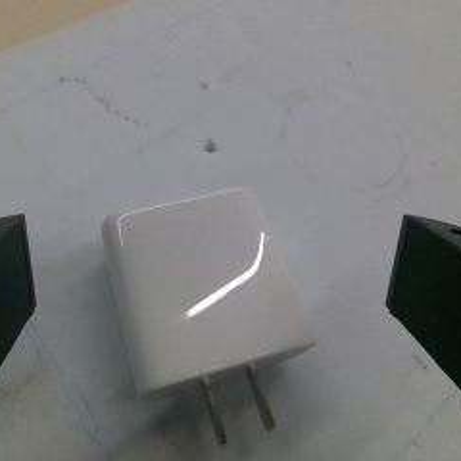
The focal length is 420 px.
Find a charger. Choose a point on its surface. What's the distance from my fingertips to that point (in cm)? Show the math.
Where the fingertips would meet: pixel (208, 258), depth: about 11.4 cm
Charger: pixel (214, 319), depth: about 10.8 cm
Forward = object depth - fingertip depth = 10.8 - 11.4 = -0.6 cm
Right of the fingertips: about 0.1 cm
Down from the fingertips: about 1.6 cm
Straight-line distance = sqrt(forward^2 + right^2 + down^2) = sqrt((-0.6)^2 + 0.1^2 + 1.6^2) = 1.7 cm
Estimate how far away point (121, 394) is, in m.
0.118
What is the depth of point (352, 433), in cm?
11.7
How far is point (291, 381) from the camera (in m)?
0.123
